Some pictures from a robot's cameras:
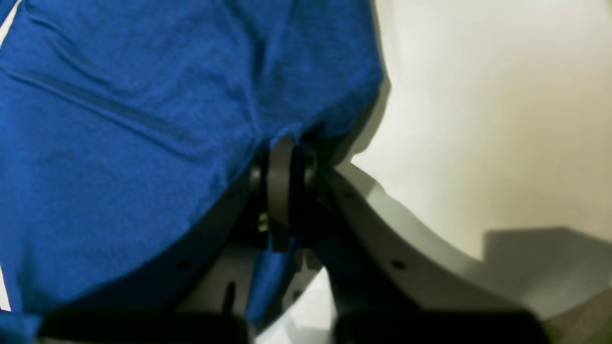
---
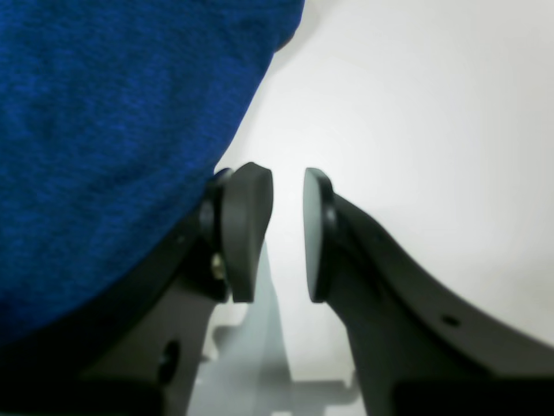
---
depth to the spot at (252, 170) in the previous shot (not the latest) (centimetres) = 9
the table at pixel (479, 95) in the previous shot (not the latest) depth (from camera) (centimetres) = 11
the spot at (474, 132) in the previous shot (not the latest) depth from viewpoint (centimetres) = 11
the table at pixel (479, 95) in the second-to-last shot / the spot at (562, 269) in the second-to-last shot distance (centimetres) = 8
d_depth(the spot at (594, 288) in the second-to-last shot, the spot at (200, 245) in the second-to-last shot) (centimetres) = 3
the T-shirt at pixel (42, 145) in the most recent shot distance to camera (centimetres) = 14
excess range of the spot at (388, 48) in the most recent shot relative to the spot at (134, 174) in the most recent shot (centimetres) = 3
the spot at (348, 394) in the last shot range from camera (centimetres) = 16
